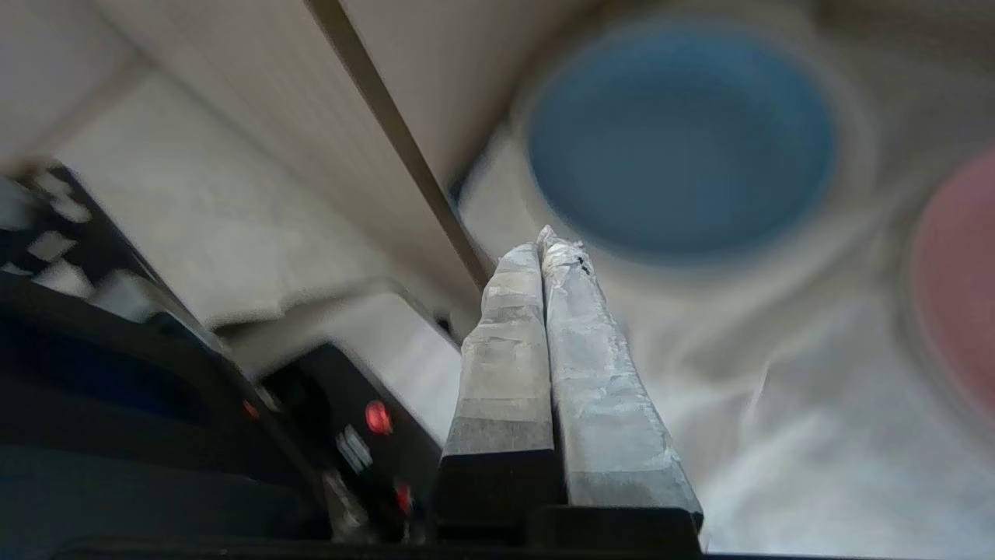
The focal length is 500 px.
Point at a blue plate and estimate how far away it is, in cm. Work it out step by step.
Pixel: (682, 142)
Edges: (530, 163), (831, 122)
Apparent size = √((831 - 530)² + (163 - 122)²) = 304 px
Actual size ≈ 20.4 cm
Distance from the camera = focal length × actual size / apparent size = 500 × 20.4 / 304 = 33.6 cm
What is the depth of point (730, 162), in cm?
35.3
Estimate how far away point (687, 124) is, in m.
0.375
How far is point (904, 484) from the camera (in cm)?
27.1
